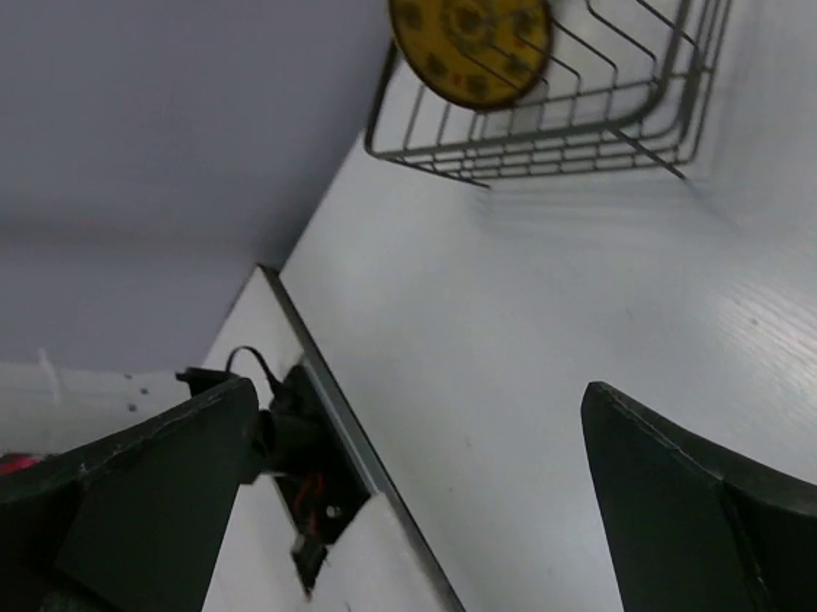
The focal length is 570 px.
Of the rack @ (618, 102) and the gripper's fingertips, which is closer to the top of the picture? The rack @ (618, 102) is nearer the top of the picture than the gripper's fingertips.
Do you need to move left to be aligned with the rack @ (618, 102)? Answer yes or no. No.
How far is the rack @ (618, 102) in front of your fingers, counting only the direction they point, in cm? The rack @ (618, 102) is 32.1 centimeters ahead.
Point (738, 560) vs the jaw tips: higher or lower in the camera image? In the camera image, point (738, 560) appears lower than the jaw tips.
